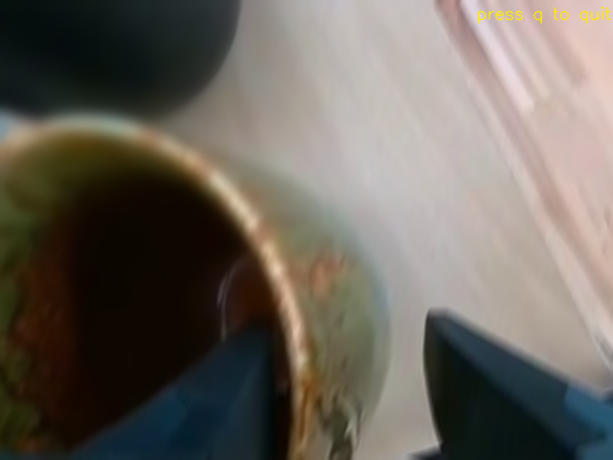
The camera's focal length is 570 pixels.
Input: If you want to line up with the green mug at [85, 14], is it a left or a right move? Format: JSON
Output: {"value": "left"}
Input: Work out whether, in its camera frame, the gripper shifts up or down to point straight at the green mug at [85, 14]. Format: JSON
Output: {"value": "up"}
